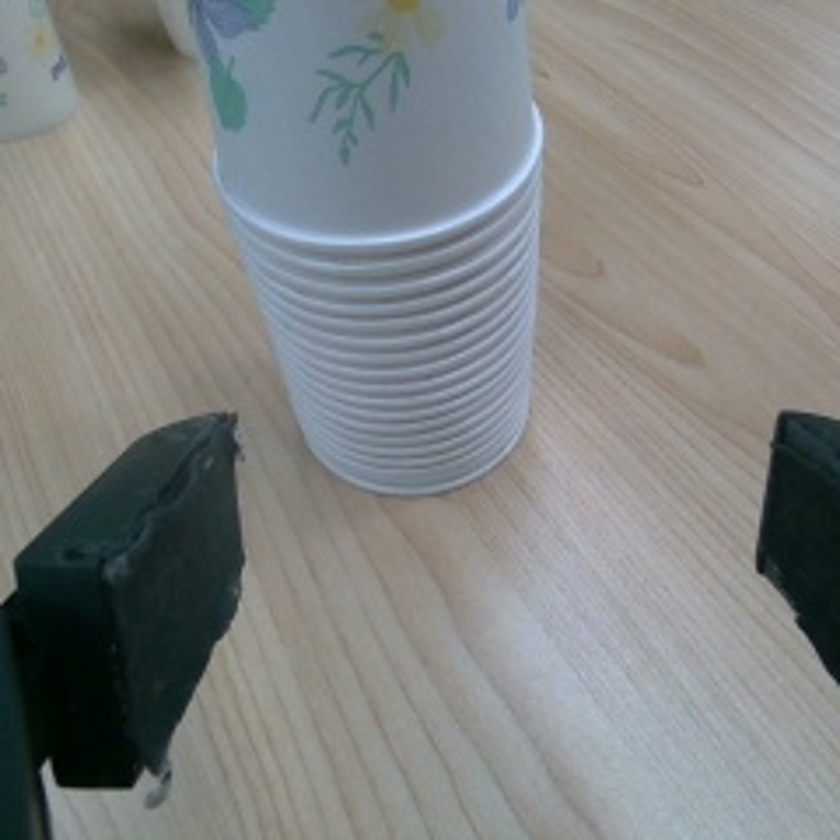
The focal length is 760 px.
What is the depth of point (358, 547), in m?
0.212
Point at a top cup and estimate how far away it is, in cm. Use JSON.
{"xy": [372, 96], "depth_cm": 12.5}
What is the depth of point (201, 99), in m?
0.354
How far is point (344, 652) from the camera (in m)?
0.194
